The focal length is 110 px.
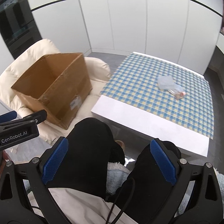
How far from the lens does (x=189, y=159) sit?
0.376 meters

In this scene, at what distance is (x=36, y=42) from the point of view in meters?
0.456

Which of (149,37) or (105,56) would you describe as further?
(105,56)

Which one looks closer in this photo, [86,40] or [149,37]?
[149,37]

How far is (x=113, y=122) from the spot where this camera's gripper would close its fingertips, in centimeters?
28.3

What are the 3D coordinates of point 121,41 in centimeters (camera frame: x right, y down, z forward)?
(14.5, -95.9, 121.0)

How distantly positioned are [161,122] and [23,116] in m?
0.613

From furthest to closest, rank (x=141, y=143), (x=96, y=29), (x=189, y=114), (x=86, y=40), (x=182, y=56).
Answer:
(x=86, y=40)
(x=96, y=29)
(x=182, y=56)
(x=141, y=143)
(x=189, y=114)

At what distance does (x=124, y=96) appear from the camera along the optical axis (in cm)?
45.6

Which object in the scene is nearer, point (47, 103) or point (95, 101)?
point (47, 103)

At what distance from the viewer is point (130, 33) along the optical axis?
1.072 meters

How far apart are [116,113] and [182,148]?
0.293 metres

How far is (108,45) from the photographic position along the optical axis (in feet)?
4.444

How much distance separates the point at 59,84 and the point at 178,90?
1.654ft

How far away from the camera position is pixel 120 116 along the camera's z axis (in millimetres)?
410

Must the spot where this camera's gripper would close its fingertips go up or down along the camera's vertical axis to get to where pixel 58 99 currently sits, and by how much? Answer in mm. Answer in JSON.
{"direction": "up", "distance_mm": 75}

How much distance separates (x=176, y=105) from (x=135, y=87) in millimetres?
208

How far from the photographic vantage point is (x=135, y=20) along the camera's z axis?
0.886 meters

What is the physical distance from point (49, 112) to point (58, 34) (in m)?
1.122

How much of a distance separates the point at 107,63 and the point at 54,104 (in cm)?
120.8

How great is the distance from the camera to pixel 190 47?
32.56 inches

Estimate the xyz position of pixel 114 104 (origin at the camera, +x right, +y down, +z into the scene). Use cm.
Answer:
(0.9, -2.9, 43.9)

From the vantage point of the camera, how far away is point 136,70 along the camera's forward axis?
1.777ft

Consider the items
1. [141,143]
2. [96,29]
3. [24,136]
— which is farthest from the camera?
[96,29]

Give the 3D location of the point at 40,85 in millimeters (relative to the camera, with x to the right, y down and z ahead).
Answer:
(-419, -157, 510)

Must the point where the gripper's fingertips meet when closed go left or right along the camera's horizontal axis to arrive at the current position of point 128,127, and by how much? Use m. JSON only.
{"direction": "right", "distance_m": 0.064}

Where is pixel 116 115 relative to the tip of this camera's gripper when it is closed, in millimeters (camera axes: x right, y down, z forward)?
(21, -18, 284)
